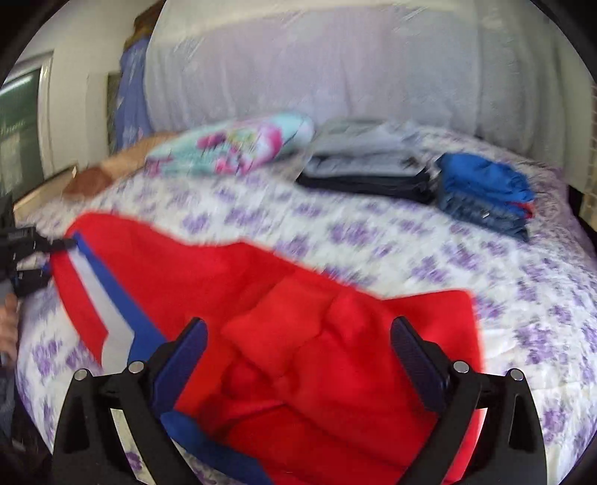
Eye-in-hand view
Depth reading at the pants at (298, 317)?
157 mm.
Please report the distance between the lens and point (131, 203).
It's about 399 mm away.
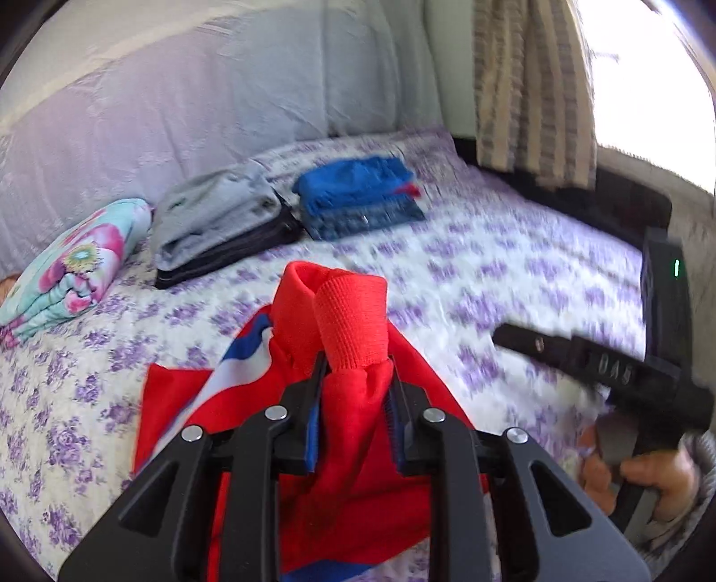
Depth reading at point (340, 96)?
674 mm.
Please report the distance between the lens and the bed at (515, 269).
It's about 350 mm away.
